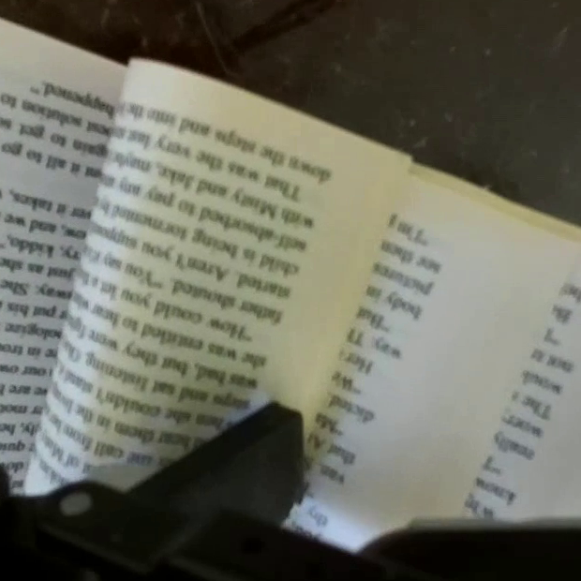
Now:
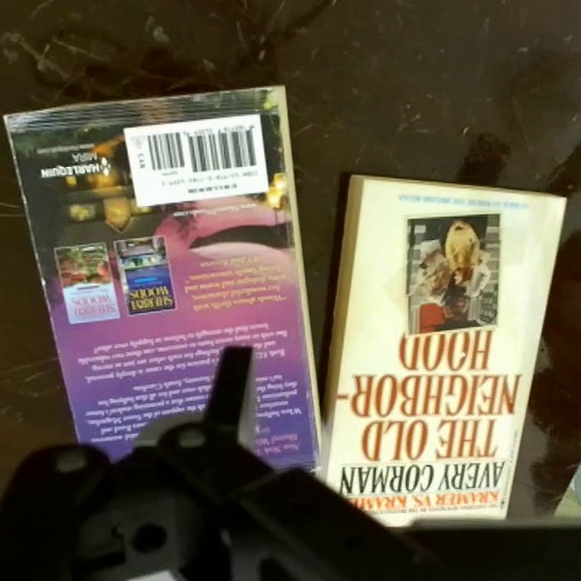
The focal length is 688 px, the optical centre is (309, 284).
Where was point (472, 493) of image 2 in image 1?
out of view
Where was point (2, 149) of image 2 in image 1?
out of view
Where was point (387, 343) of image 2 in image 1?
hidden
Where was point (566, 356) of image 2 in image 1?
hidden
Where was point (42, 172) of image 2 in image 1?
out of view
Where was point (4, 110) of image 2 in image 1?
out of view
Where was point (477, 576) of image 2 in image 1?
on the gripper
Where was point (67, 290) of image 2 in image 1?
out of view
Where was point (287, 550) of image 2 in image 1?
on the gripper
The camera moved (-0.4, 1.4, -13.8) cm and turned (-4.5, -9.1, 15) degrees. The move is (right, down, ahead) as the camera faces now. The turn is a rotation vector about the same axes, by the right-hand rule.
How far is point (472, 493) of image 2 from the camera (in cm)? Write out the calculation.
Same point in image 1: out of view, so can't triangulate
Depth by eye ≈ 36.0 cm
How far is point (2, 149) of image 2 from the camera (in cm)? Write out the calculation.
Same point in image 1: out of view, so can't triangulate
Depth by eye ≈ 28.5 cm
